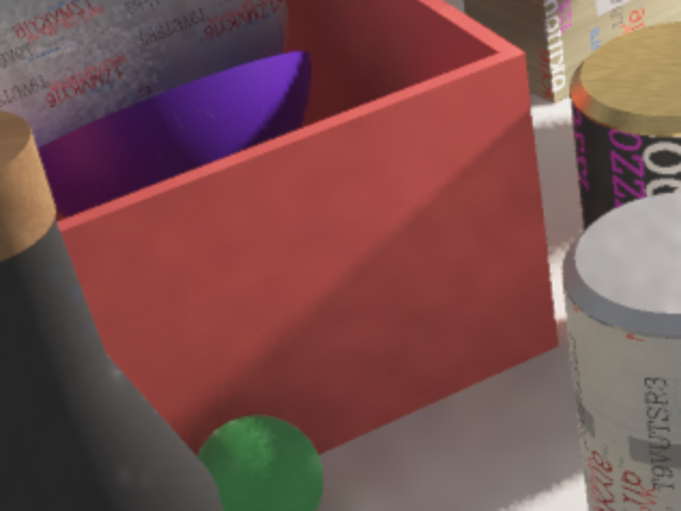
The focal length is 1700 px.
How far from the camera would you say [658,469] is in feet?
1.462

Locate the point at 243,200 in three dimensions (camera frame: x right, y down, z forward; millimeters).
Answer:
(-30, -17, 535)

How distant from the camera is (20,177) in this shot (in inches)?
12.26

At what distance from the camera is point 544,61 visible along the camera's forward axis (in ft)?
2.520

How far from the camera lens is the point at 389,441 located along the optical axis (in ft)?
1.943

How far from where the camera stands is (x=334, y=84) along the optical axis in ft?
2.365

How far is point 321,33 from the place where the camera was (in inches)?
28.02

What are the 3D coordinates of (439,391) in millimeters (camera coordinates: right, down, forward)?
(35, 49, 605)

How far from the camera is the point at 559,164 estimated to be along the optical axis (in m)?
0.732

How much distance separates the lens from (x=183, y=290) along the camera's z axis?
1.768 feet
